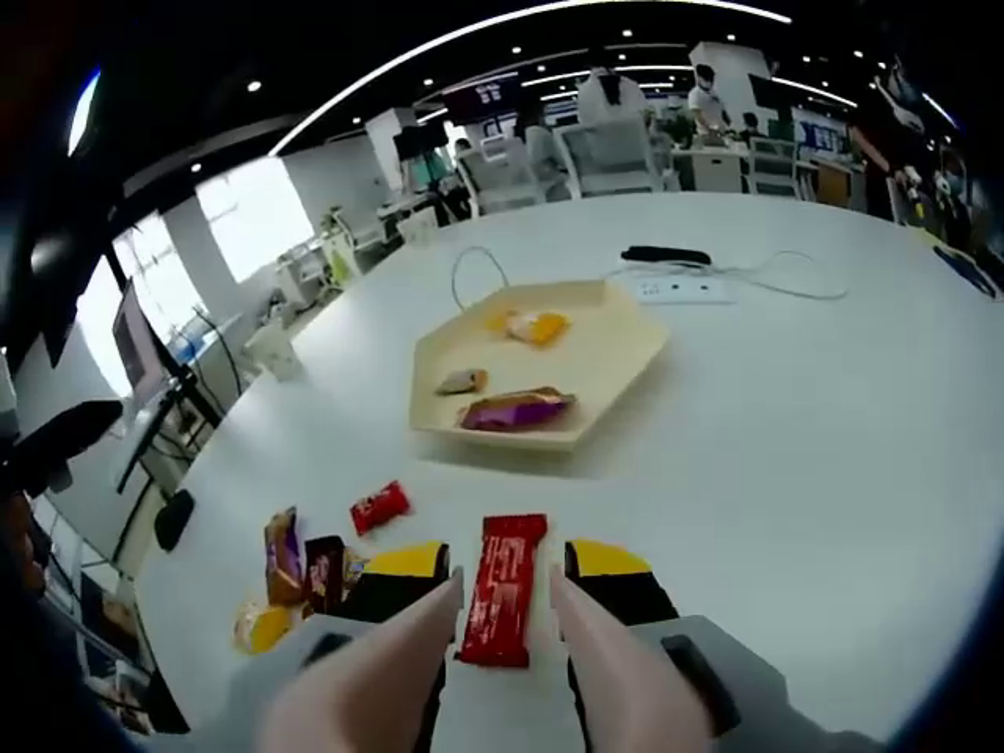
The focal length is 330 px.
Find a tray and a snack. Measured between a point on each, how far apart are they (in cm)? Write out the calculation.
Tray: pixel (612, 341), depth ≈ 26.5 cm
Snack: pixel (510, 411), depth ≈ 21.5 cm
Offset in the image plane ≈ 10.1 cm
Depth offset = 26.5 - 21.5 = 5.0 cm
Total distance = sqrt(offset in the image plane^2 + depth offset^2) = sqrt(10.1^2 + 5.0^2) = 11.3 cm
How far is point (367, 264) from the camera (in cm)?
331.5
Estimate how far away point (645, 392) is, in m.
0.223
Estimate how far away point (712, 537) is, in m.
0.135
